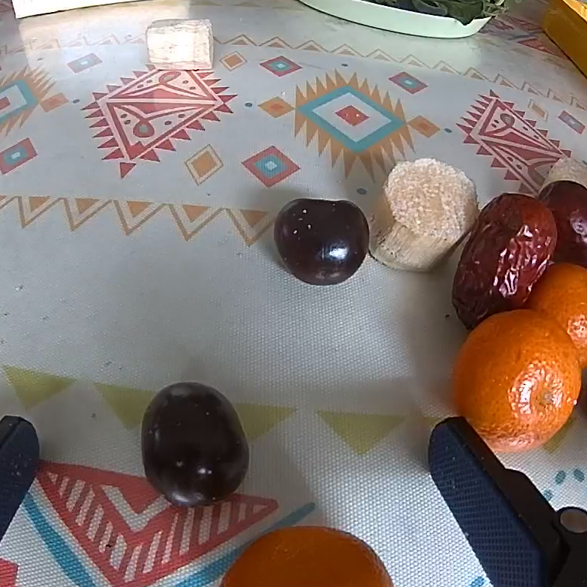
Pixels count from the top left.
Operator: Hey, how wide's the dark plum at (192,438) in meters?
Robot: 0.023m
Operator: For this image, determine the depth of the dark plum at (192,438). Measure in meters.
Robot: 0.092m
Operator: How far from the camera would you say the mandarin at (567,293) is in meters?
Robot: 0.107m
